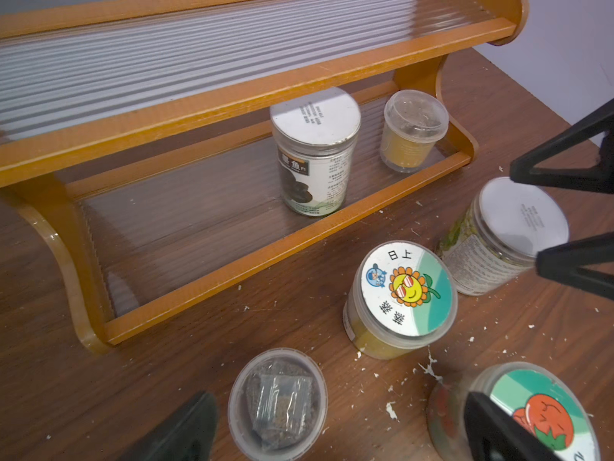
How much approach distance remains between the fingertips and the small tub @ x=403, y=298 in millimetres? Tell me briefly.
102 mm ahead.

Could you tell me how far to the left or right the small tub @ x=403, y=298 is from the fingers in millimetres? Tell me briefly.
Just about 53 mm right.

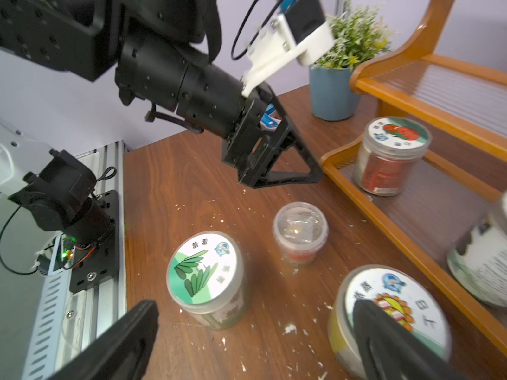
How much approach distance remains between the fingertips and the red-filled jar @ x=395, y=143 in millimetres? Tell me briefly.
235 mm ahead.

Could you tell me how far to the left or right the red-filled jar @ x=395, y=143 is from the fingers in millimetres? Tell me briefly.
Just about 208 mm right.

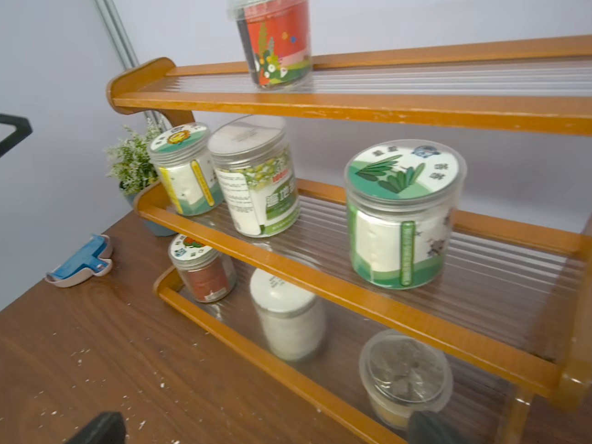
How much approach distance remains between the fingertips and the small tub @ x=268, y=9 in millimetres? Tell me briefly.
205 mm ahead.

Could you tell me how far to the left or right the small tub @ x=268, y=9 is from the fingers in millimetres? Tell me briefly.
Just about 8 mm right.

